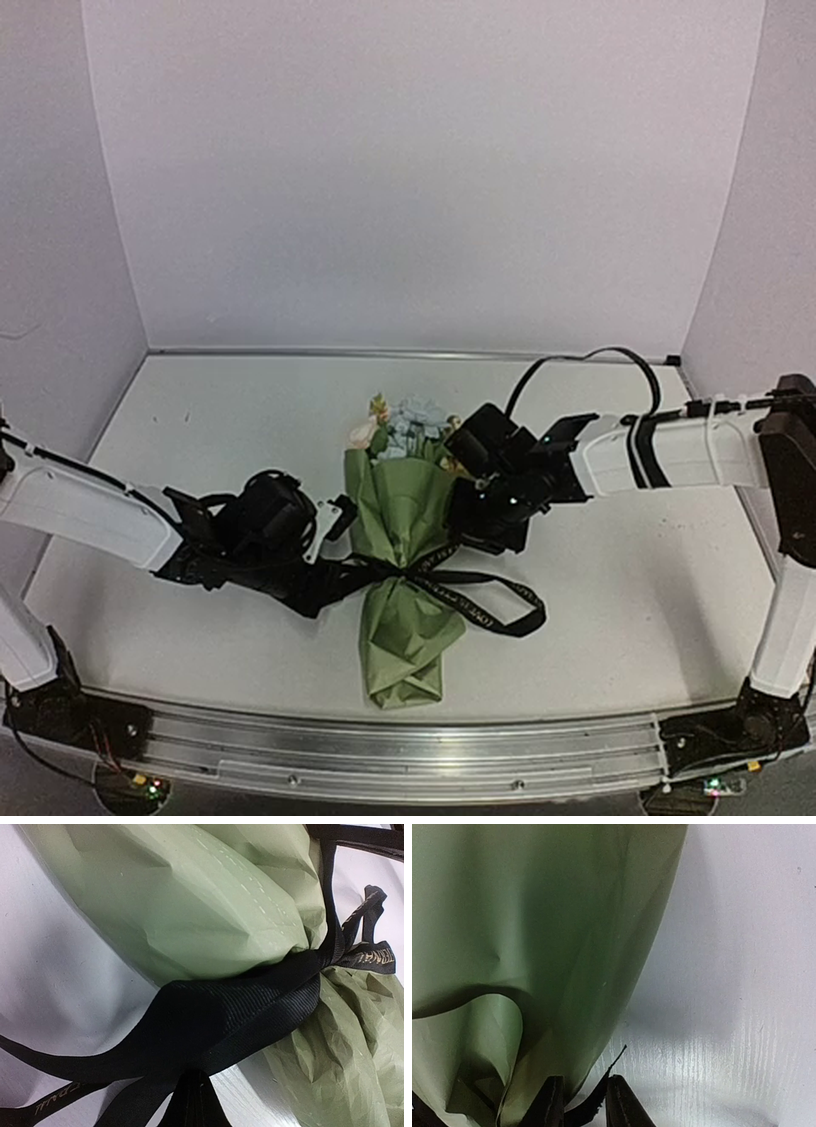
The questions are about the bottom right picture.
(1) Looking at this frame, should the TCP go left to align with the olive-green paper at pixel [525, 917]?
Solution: yes
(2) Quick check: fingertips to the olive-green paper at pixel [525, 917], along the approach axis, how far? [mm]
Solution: Still 56 mm.
